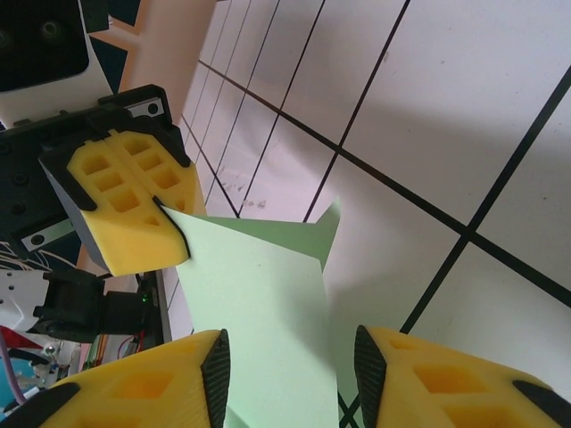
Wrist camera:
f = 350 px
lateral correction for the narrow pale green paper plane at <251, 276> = left
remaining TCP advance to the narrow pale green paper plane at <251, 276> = 0.023 meters
